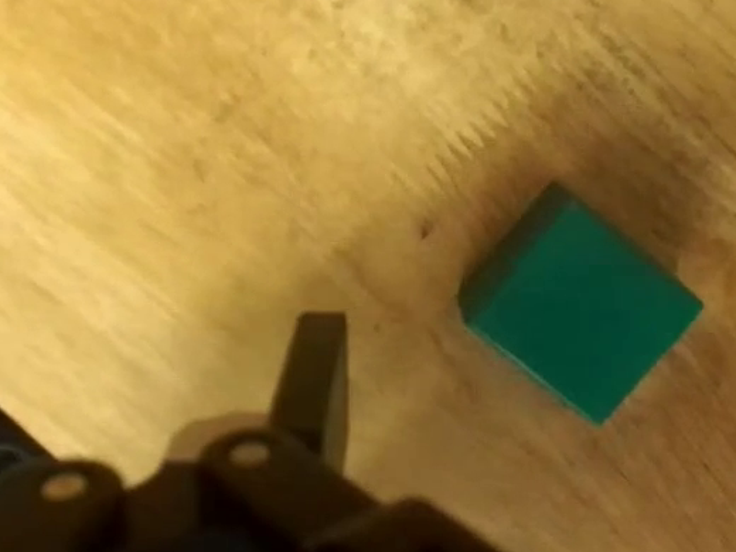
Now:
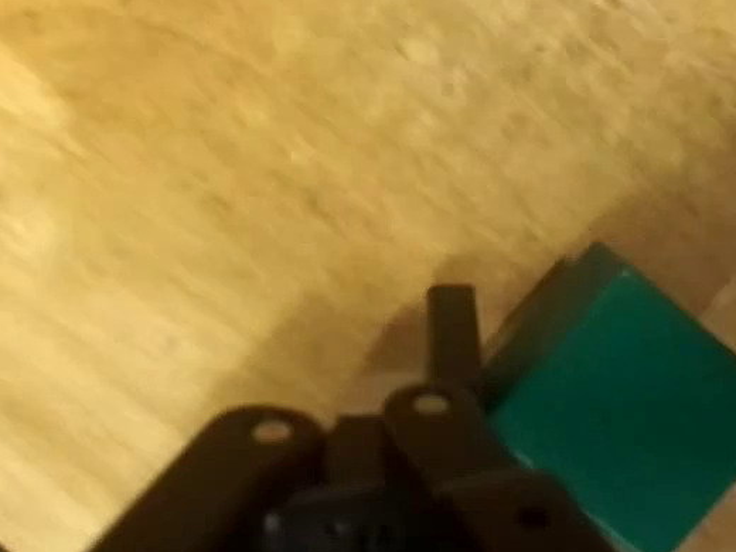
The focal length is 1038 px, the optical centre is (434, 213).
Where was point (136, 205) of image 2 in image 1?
out of view
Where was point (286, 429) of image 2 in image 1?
on the gripper
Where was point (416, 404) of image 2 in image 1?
on the gripper
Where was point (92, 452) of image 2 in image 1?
out of view
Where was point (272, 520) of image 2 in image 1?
on the gripper
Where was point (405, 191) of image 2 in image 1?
out of view
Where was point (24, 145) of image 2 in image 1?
out of view
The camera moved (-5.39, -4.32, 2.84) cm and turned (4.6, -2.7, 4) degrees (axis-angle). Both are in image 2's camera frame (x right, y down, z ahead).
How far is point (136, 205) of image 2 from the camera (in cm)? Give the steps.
Same point in image 1: out of view, so can't triangulate
Estimated depth ≈ 18.2 cm
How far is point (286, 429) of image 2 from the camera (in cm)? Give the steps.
Same point in image 1: it moves with the camera, so can't triangulate
Estimated depth ≈ 11.7 cm
